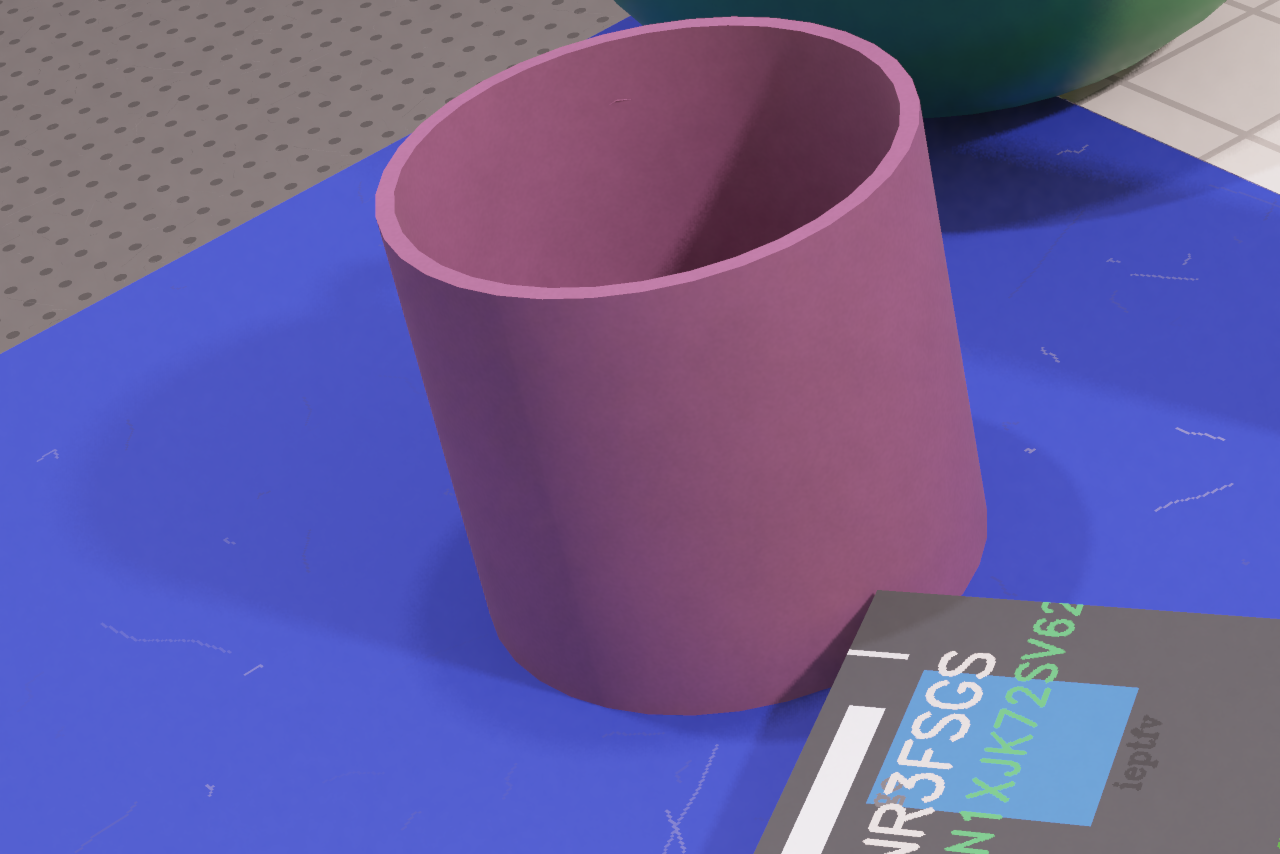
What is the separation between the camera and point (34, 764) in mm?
486

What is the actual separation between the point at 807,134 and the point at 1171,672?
0.12 m

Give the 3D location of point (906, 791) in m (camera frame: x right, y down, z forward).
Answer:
(0.038, 0.052, 0.416)

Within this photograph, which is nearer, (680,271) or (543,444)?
(543,444)

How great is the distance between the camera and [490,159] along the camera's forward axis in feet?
1.60

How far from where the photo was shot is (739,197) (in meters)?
0.50

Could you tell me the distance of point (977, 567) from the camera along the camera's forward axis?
18.87 inches

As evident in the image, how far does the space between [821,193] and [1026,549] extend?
0.07 metres

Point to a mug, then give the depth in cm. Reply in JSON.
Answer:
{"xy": [703, 401], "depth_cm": 42.9}

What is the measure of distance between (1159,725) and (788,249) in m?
0.09

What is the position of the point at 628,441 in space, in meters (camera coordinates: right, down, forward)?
(-0.002, 0.002, 0.433)

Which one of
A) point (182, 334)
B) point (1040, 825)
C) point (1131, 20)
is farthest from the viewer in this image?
point (182, 334)

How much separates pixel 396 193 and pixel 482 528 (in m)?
0.06

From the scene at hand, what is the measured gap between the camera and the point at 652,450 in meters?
0.43

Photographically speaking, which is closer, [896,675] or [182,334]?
[896,675]

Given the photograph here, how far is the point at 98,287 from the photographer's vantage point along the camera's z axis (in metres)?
2.25

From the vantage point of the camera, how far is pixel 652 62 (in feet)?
1.61

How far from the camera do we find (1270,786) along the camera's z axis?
40.2cm
